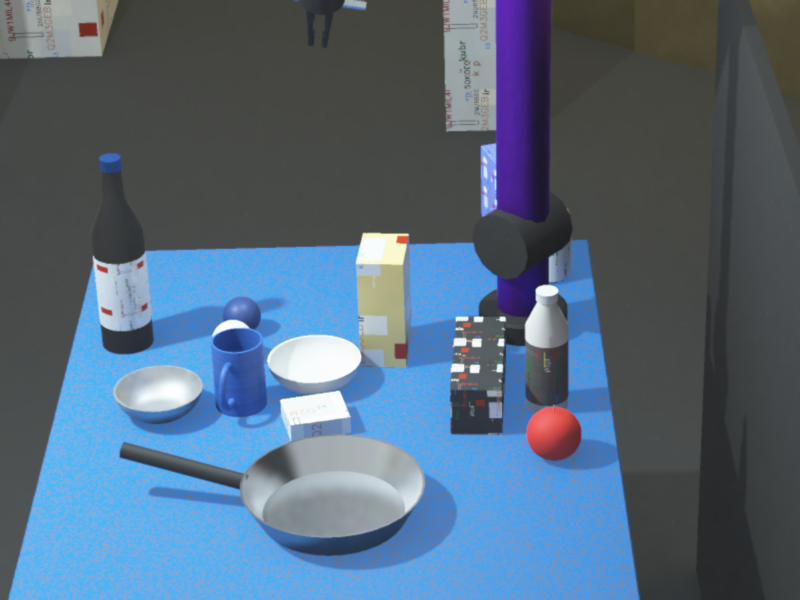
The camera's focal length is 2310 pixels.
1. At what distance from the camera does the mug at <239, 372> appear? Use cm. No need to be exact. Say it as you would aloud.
Three hundred nineteen centimetres
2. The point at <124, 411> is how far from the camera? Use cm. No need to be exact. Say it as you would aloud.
Three hundred twenty centimetres
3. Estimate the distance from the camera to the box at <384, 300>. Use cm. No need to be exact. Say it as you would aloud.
Three hundred twenty-eight centimetres
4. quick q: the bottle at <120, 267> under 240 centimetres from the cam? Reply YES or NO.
NO
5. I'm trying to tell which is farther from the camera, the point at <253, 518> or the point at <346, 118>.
The point at <346, 118>
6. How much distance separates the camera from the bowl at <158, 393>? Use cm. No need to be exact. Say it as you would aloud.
Three hundred twenty-seven centimetres
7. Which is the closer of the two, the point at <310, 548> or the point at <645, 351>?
The point at <310, 548>
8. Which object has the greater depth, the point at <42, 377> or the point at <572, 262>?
The point at <42, 377>
